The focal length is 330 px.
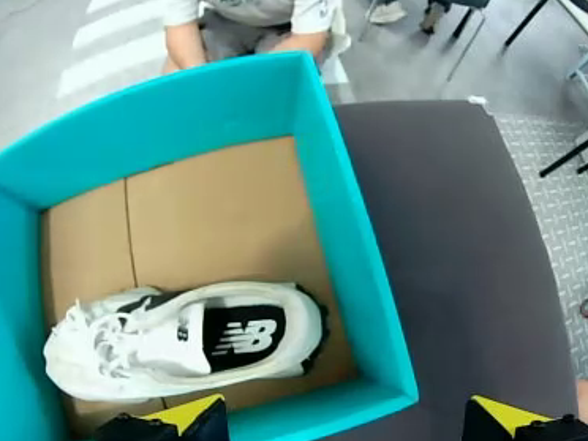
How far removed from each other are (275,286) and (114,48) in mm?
1927

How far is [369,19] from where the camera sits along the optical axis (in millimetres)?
1540

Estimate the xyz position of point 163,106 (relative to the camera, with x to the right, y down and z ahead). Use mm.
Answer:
(-126, -111, 289)

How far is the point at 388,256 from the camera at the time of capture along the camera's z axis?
0.363 m

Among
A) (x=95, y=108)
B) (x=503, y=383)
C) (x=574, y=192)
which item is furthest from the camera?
(x=574, y=192)

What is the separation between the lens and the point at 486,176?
0.411m

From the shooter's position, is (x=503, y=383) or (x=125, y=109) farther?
(x=503, y=383)

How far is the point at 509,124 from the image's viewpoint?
1.478 meters

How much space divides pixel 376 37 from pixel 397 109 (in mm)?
1464

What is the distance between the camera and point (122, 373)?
21.8cm

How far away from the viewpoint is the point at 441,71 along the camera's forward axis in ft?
5.099

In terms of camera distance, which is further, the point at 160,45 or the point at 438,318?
the point at 160,45

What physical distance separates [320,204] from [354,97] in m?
1.256

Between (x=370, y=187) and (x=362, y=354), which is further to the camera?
(x=370, y=187)

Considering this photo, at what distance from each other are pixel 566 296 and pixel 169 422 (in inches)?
67.82

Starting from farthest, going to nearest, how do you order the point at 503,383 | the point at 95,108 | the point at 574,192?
the point at 574,192 → the point at 503,383 → the point at 95,108

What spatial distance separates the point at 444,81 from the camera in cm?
153.1

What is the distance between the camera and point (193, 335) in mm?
224

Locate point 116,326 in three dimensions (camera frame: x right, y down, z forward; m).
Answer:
(-0.154, 0.080, 0.243)

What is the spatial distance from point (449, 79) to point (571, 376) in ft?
5.348

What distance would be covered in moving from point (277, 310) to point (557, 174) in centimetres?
183.6

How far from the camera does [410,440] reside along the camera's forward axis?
0.288 metres

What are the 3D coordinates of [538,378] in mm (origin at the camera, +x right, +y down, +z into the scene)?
(319, 198, 314)
